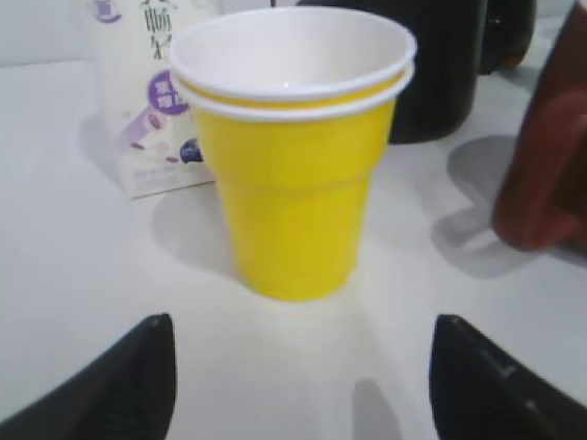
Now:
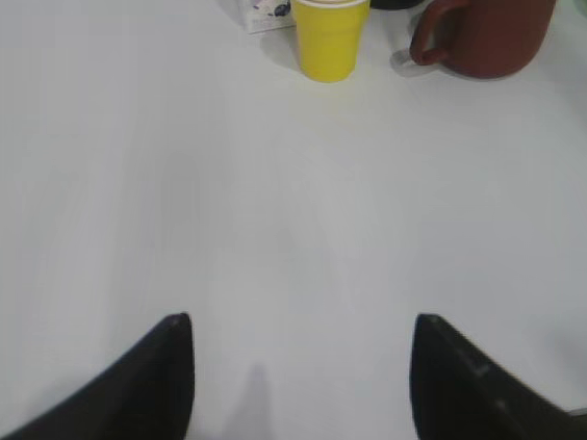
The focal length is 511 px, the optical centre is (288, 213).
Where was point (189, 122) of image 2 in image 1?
out of view
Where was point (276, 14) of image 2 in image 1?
[184, 158]
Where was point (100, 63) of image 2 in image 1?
out of view
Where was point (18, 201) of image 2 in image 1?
out of view
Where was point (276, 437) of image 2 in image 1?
out of view
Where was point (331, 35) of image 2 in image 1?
[303, 195]
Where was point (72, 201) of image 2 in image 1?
out of view
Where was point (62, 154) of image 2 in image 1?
out of view
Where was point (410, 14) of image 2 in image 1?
[445, 148]
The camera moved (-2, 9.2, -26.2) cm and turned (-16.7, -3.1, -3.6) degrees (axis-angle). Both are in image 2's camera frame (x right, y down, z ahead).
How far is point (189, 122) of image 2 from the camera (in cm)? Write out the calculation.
Same point in image 1: out of view, so can't triangulate
Estimated depth ~ 41.6 cm
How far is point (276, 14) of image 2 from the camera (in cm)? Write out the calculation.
Same point in image 1: (184, 158)
Lens distortion: small
Without the rotation = (184, 158) rotated by (16.7, 3.1, 3.6) degrees = (214, -7)
Shift in x = 214 - 276 = -62 px
Pixels from centre = 214 - 288 = -74 px
Depth = (focal length * move right - pixels from centre * move ahead) / shift = (511 * (-2) - (-74) * (-26.2)) / (-62) = (-1022 - 1938.8) / (-62) = -2960.8 / (-62) = 47.8 cm
